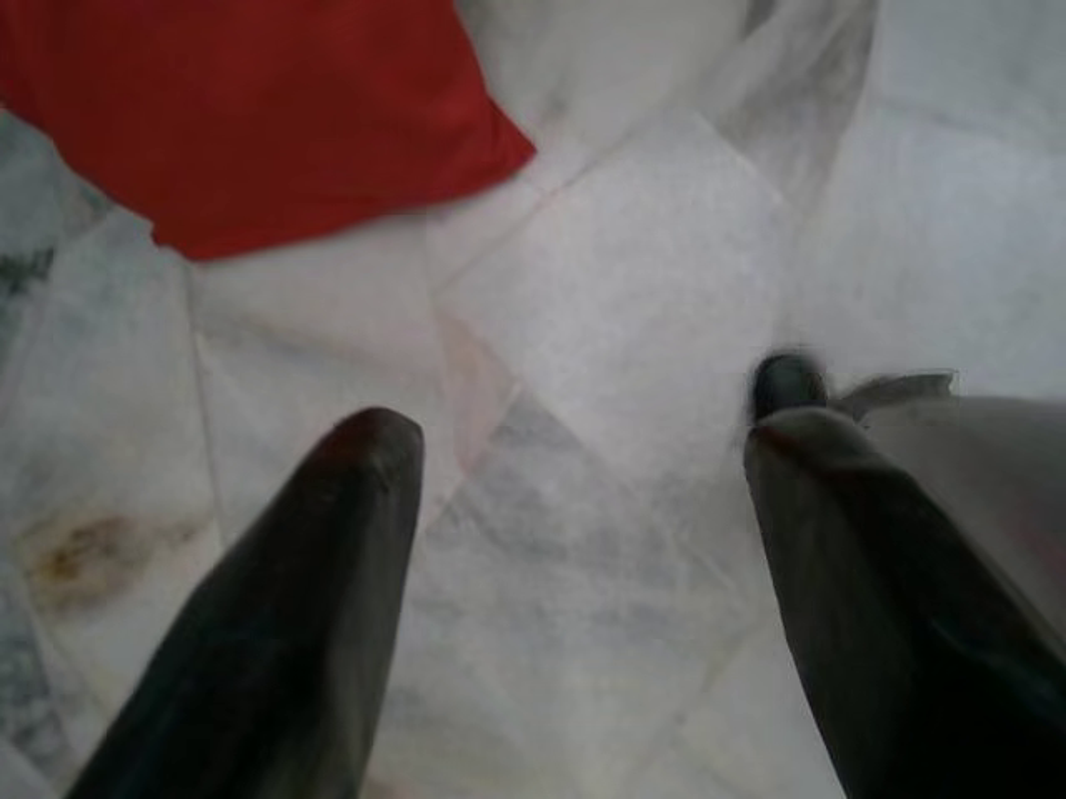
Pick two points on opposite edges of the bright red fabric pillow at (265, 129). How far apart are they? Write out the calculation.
True span ≈ 37.0 cm
Edge pixels: (42, 129), (515, 129)
Apparent span = 515 - 42 = 473 px
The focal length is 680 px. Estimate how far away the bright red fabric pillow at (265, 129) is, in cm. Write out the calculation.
Distance from the camera = focal length × true span / apparent span = 680 × 37.0 / 473 = 53.2 cm
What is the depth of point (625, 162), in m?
0.627
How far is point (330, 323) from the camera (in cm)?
68.0
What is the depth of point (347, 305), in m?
0.676
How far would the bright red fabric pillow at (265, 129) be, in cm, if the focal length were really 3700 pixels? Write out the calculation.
Distance from the camera = focal length × true span / apparent span = 3700 × 37.0 / 473 = 289.4 cm
